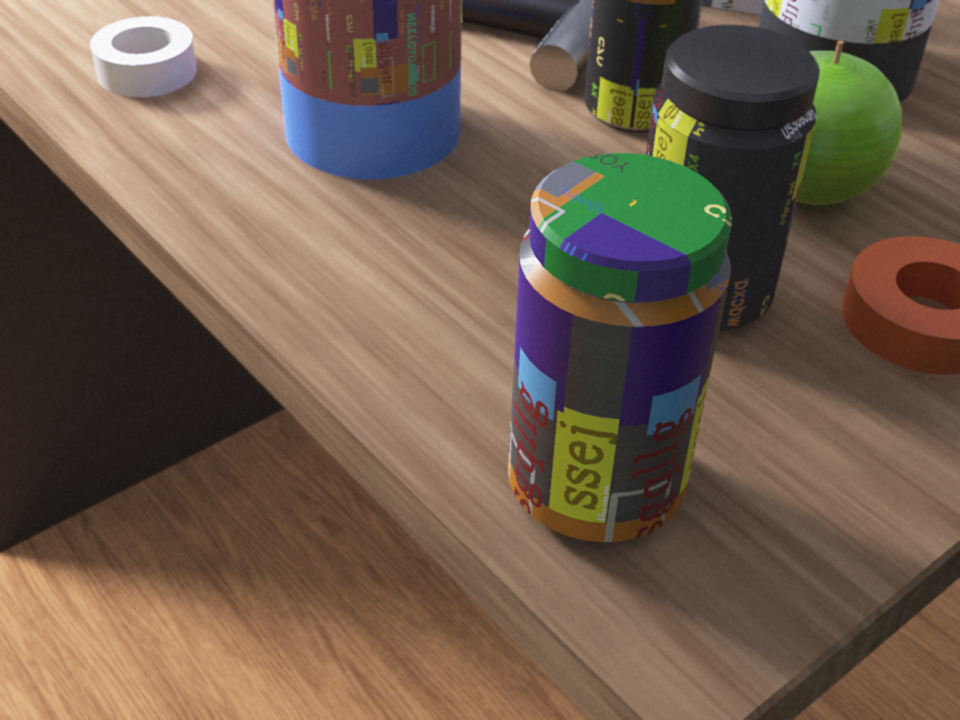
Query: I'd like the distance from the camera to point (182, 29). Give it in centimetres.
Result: 65.0cm
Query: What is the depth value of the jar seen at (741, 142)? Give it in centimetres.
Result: 43.8cm
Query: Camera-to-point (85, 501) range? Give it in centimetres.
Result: 156.1cm
